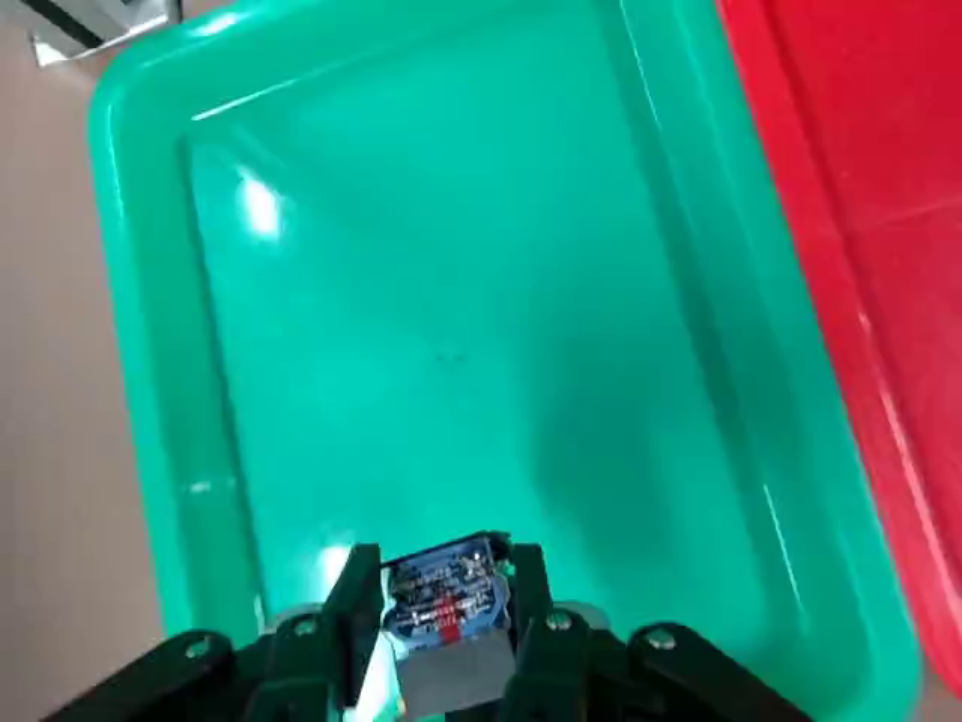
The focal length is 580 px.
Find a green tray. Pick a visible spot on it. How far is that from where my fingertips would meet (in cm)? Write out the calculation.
Where the fingertips would meet: at (451, 567), depth ≈ 15.6 cm
Green tray: at (453, 331), depth ≈ 24.6 cm
Forward = object depth - fingertip depth = 24.6 - 15.6 = 9.0 cm
Right of the fingertips ≈ -0.4 cm
Down from the fingertips ≈ -6.8 cm
Total distance = sqrt(forward^2 + right^2 + down^2) = sqrt(9.0^2 + (-0.4)^2 + (-6.8)^2) = 11.3 cm
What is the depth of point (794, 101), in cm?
22.8
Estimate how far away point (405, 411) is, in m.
0.247
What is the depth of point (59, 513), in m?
0.278
